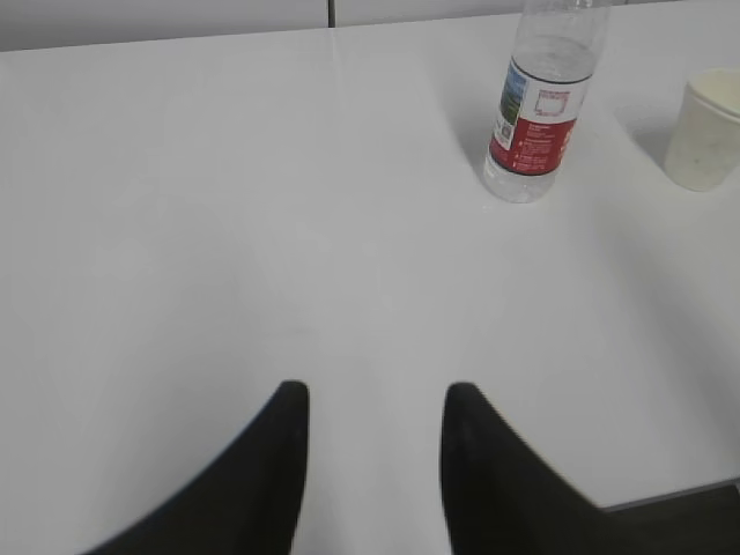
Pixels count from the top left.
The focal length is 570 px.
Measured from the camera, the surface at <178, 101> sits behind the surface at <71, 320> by 178 mm.
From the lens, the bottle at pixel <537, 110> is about 417 mm away.
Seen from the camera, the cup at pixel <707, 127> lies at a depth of 461 mm.
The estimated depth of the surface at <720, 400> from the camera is 367 mm.
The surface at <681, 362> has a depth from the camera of 385 mm.
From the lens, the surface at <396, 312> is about 411 mm away.
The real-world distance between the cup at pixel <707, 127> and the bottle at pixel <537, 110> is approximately 155 mm.
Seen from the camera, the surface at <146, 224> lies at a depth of 467 mm.
